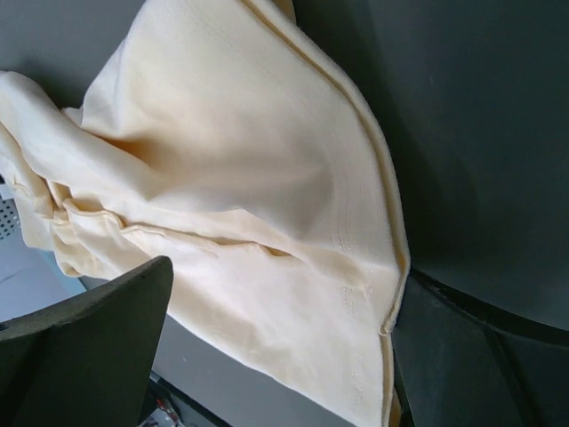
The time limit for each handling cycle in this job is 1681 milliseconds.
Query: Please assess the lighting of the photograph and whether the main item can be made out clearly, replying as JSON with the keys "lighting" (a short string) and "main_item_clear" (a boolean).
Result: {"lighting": "soft, with gentle shadows", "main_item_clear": true}
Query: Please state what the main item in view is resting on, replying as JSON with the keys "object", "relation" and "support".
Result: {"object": "cream-coloured fabric", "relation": "on", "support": "dark surface"}
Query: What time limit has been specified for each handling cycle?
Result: The specified time limit is 1681 milliseconds per handling cycle.
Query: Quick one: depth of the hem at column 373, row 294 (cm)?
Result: 14.4 centimetres
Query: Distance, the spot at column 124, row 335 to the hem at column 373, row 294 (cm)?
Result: 9.4 centimetres
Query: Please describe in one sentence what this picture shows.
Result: A crumpled, cream-coloured piece of fabric with stitched edges lies on a dark surface, with dark gripper fingers visible at the lower left and lower right.
